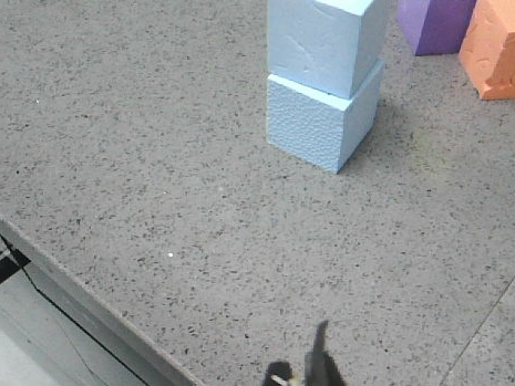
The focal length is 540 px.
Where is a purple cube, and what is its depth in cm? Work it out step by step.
Position in the image: (434, 24)
Endpoints: (401, 27), (466, 27)
Span in pixels = 466 - 401 = 65 px
True span ~ 5.8 cm
Distance from the camera = focal length * true span / span in pixels = 540 * 5.8 / 65 = 48.2 cm
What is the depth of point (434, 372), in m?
0.31
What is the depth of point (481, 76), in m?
0.45
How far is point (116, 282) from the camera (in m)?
0.34
